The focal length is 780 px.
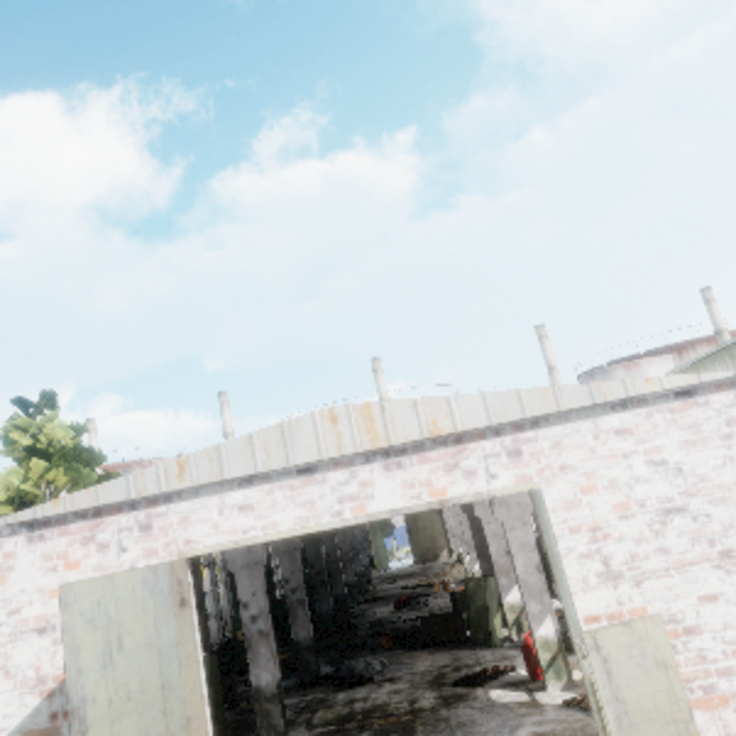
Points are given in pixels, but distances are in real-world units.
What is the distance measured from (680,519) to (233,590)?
65.6 feet

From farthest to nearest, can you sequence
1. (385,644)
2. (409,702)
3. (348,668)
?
(385,644) > (348,668) > (409,702)

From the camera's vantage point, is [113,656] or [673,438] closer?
[113,656]

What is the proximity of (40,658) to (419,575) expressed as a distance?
1540 inches

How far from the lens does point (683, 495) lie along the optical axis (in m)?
12.7

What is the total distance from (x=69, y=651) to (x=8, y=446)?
1807 cm

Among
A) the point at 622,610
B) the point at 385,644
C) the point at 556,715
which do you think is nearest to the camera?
the point at 622,610

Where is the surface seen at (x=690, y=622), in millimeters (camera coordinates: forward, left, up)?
(12481, -4450, -3439)

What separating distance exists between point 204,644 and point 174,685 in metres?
12.5

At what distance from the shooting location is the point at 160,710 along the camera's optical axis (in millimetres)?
11587

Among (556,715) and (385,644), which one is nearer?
(556,715)

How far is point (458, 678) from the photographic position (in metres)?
20.4

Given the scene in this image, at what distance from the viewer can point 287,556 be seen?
79.2 ft

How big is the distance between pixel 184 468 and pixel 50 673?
12.2 ft

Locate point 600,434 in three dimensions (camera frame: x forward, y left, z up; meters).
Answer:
(12.92, -3.48, -0.89)

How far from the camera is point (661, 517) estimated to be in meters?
12.7

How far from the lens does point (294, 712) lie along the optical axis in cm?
1991

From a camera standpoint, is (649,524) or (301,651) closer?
(649,524)

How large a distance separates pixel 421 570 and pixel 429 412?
4246 cm

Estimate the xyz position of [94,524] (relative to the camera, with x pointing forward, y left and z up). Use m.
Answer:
(13.05, 4.58, -2.49)

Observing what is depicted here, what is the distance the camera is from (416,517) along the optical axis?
197ft

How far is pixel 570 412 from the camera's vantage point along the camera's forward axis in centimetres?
1298

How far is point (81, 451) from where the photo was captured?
26442 millimetres
